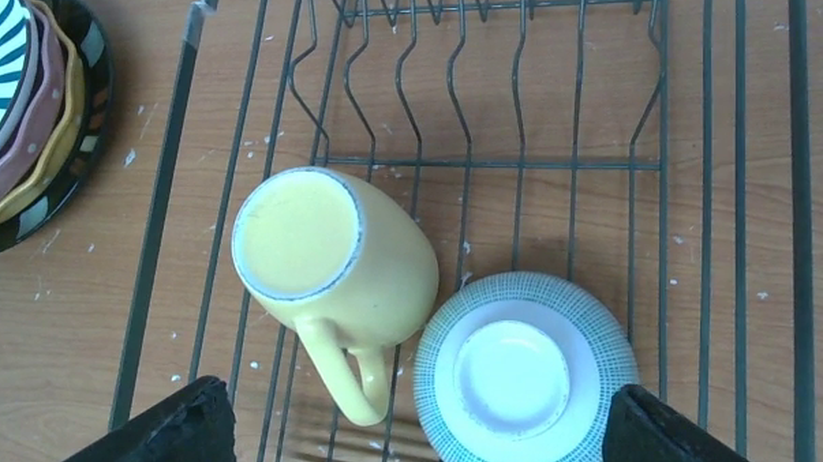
**Sliding the bowl at pixel (14, 161) straight sideways out of the frame, which way is the shorter trip, right or left?**
left

**If the image were mirrored left to right before planning, on which side, left or right, would the bowl at pixel (14, 161) appear?**
right

